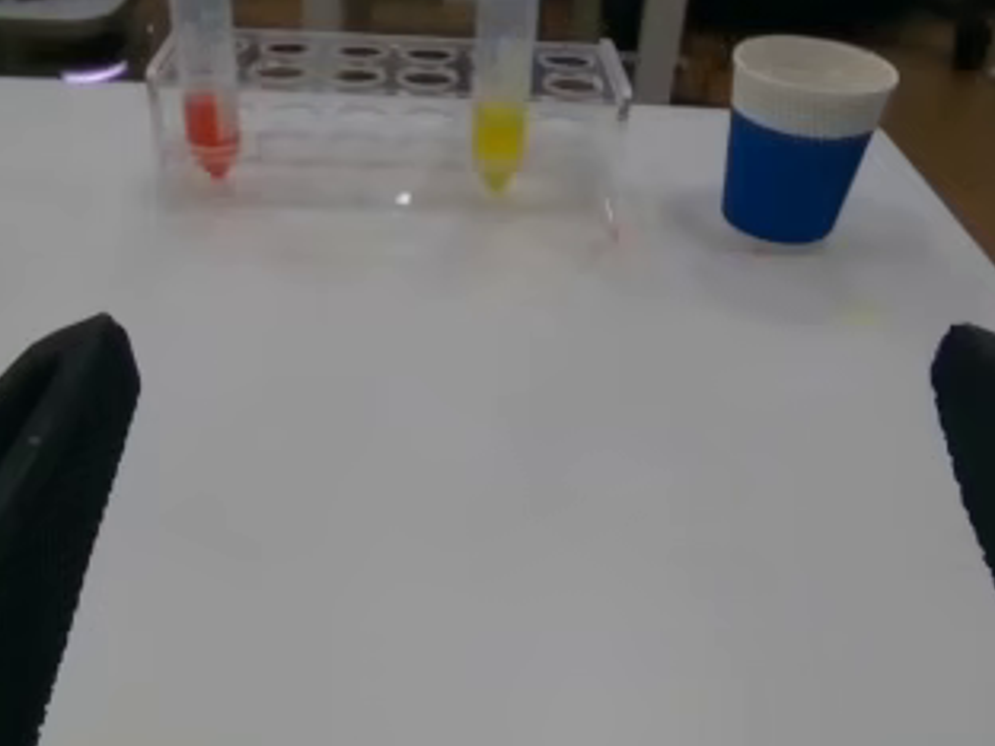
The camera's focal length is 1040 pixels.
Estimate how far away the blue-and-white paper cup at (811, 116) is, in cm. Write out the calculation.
Physical span: about 10.6 cm
Edges: (802, 244), (818, 38)
Apparent span = sqrt((818 - 802)^2 + (244 - 38)^2) = 207 px
Distance = focal length * physical span / apparent span = 1040 * 10.6 / 207 = 53.3 cm
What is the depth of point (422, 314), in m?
0.480
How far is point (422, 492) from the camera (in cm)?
38.7
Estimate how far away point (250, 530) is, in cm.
36.7
